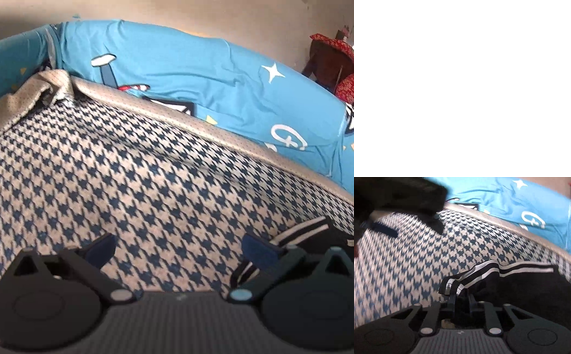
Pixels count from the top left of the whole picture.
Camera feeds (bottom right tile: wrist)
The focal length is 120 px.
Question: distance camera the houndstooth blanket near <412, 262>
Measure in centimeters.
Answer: roughly 20.3 centimeters

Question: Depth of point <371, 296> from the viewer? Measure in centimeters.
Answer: roughly 13.9 centimeters

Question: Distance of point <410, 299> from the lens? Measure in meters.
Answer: roughly 0.148 meters

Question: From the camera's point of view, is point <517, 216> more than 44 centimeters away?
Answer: no

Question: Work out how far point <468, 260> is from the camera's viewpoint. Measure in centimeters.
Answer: roughly 21.5 centimeters

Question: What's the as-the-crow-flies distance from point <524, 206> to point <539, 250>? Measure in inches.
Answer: roughly 5.9 inches

